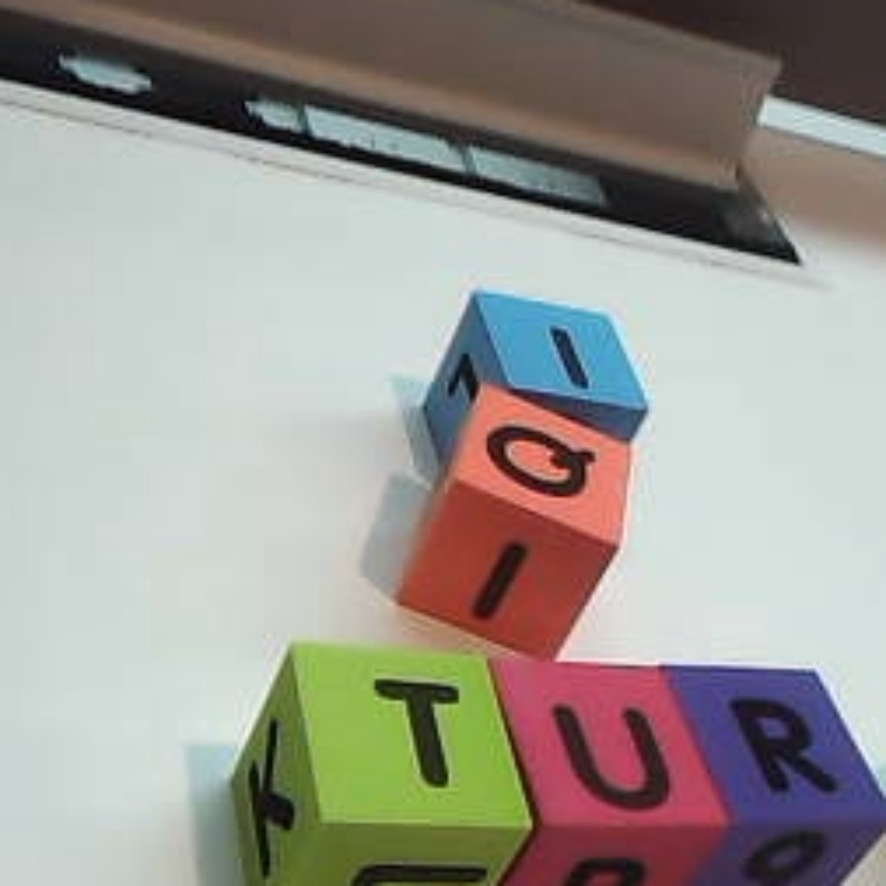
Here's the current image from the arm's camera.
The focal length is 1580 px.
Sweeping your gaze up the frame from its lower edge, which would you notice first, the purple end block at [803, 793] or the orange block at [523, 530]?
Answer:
the purple end block
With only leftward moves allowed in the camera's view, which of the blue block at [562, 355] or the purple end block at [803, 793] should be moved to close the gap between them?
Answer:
the purple end block
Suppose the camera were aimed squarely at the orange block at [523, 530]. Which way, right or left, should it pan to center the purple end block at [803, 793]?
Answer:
right
